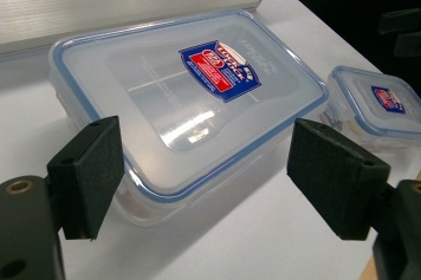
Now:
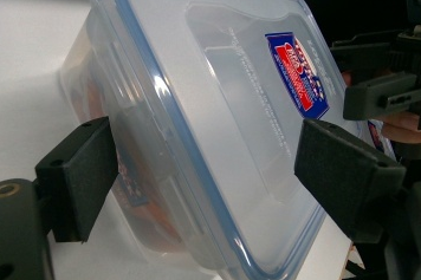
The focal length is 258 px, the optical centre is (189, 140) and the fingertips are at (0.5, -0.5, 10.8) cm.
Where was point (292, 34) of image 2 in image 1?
[216, 42]
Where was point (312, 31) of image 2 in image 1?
[254, 31]
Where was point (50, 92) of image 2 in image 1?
[63, 128]
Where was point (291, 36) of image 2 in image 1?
[214, 43]
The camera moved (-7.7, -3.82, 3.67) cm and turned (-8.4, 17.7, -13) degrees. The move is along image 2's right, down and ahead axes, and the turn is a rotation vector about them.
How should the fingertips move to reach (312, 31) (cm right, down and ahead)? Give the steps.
In image 1: (254, 31)
Lens distortion: small
Corrected for the turn = (254, 31) rotated by (8.4, -17.7, 13) degrees = (203, -1)
Disparity in x = 203 - 312 = -109 px
Pixels from centre = 203 - 189 = 14 px
Depth = (focal length * move right - pixels from centre * move ahead) / disparity = (258 * (-7.7) - 14 * 3.67) / (-109) = (-1986.6 - 51.38) / (-109) = -2037.98 / (-109) = 18.7 cm
Right of the camera: about 9.1 cm
Down from the camera: about -8.0 cm
Offset = (right, down, depth) - fingertips = (9.1, -8.0, 18.7) - (0.5, -0.5, 10.8) = (8.6, -7.5, 7.9) cm
If I closed now, would that point be between the fingertips? no
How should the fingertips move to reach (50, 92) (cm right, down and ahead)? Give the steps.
In image 1: (63, 128)
Lens distortion: small
Corrected for the turn = (63, 128) rotated by (8.4, -17.7, 13) degrees = (-50, 35)
Disparity in x = -50 - 50 = -100 px
Pixels from centre = -50 - 189 = -239 px
Depth = (focal length * move right - pixels from centre * move ahead) / disparity = (258 * (-7.7) - (-239) * 3.67) / (-100) = (-1986.6 - (-877.13)) / (-100) = -1109.47 / (-100) = 11.1 cm
Right of the camera = (x - centre x) * depth / focal length = (50 - 189) * 11.1 / 258 = -6.0 cm
Down from the camera = (y - centre y) * depth / focal length = (92 - 140) * 11.1 / 258 = -2.1 cm
Offset = (right, down, depth) - fingertips = (-6.0, -2.1, 11.1) - (0.5, -0.5, 10.8) = (-6.5, -1.6, 0.3) cm
If I closed now, would that point be between the fingertips? no
